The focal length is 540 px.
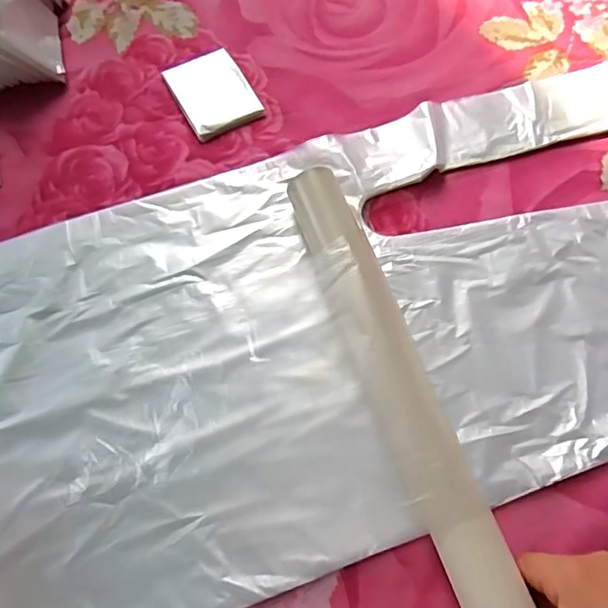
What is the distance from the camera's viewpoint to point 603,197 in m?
0.429

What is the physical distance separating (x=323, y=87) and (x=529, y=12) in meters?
0.212

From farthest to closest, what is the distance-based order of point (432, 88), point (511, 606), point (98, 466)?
point (432, 88), point (98, 466), point (511, 606)

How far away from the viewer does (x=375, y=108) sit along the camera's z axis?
18.40 inches

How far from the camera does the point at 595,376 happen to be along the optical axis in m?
0.378

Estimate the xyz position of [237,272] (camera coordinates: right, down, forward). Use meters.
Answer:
(-0.051, -0.024, 0.413)

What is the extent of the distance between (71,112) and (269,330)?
0.277 meters

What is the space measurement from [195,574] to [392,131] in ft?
1.187

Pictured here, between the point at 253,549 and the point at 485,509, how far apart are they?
0.146 metres

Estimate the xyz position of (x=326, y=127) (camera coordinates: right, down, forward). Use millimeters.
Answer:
(20, -151, 459)

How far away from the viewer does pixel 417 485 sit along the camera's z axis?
335 mm

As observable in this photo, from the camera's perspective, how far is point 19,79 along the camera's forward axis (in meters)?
0.484

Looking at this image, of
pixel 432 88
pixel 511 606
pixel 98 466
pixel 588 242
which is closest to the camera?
pixel 511 606

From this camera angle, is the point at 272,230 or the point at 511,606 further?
the point at 272,230

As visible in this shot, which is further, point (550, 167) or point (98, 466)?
point (550, 167)

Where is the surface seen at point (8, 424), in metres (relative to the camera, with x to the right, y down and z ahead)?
(-0.207, 0.085, 0.377)

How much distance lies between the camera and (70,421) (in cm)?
37.6

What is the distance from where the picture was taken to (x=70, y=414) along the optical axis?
1.241 feet

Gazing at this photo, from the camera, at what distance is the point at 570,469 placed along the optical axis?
0.351m

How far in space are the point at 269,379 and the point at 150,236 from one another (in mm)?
151

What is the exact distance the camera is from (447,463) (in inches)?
13.08

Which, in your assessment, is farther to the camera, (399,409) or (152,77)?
(152,77)

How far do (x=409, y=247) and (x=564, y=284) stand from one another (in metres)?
0.119
